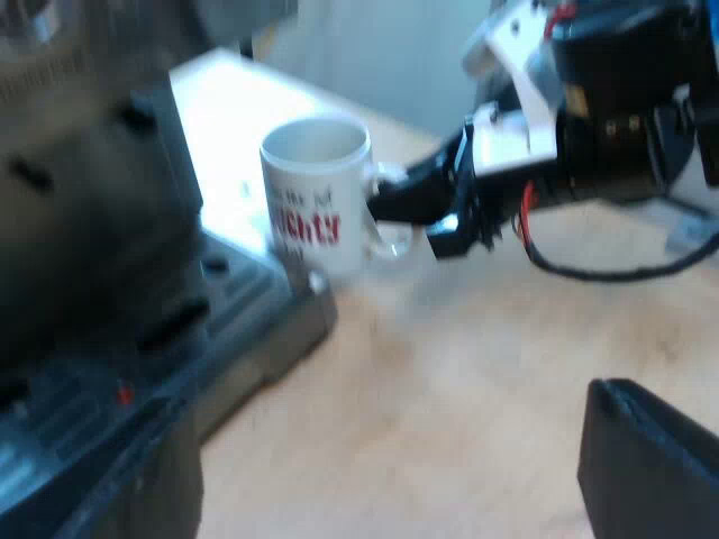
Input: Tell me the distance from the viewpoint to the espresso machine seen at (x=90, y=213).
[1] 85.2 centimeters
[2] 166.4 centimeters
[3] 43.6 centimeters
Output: 3
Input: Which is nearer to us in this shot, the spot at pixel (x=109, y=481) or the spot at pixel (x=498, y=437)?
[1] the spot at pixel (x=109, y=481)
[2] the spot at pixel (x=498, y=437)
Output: 1
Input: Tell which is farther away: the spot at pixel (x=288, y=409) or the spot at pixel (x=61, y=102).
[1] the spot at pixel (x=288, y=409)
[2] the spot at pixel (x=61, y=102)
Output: 1
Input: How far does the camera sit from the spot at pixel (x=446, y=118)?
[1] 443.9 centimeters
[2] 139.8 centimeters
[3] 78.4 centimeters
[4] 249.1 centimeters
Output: 2
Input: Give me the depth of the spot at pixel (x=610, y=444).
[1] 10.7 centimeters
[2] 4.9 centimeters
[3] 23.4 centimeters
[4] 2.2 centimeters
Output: 1
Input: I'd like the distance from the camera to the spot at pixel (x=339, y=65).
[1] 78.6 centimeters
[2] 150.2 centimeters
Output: 2
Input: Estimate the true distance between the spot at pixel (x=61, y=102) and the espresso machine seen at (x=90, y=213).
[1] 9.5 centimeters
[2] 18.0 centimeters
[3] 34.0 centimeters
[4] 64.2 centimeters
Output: 2
